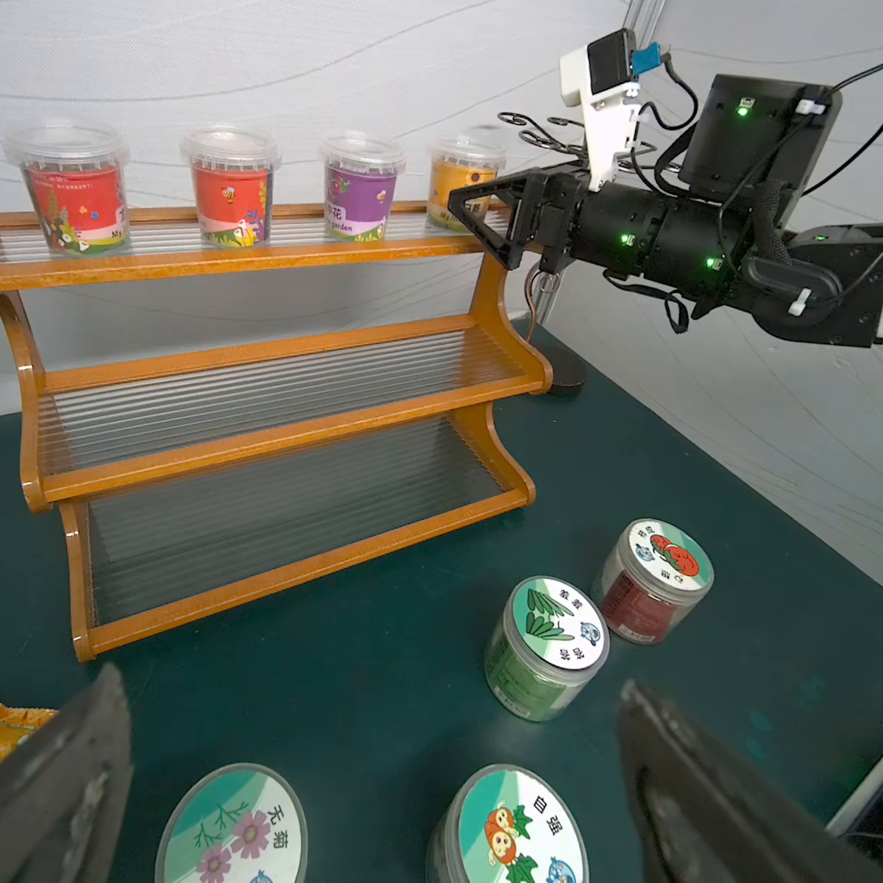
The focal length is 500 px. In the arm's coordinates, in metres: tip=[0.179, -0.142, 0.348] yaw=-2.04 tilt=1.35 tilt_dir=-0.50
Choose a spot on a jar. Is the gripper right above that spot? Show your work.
Jar: pixel (655, 577)
Where the gripper would land: below the picture
Gap right in the picture ≈ 0.290 m
Gap up in the picture ≈ 0.223 m
Picture right, in the arm's axes = (cos(yaw), sin(yaw)) = (cos(-2.04), sin(-2.04)) = (-0.452, -0.892)
Picture up, in the arm's axes = (-sin(yaw), cos(yaw)) = (0.892, -0.452)
Move = gap right × picture right + gap up × picture up = 0.290 × (-0.452, -0.892) + 0.223 × (0.892, -0.452) = (0.068, -0.359) m
Goal = tip + move = (0.179, -0.142) + (0.068, -0.359) = (0.247, -0.501) m
Length of the move = √(0.068² + (-0.359)²) = 0.365 m
Lined up (within 0.02 m)? 0.365 ≥ 0.02, so no
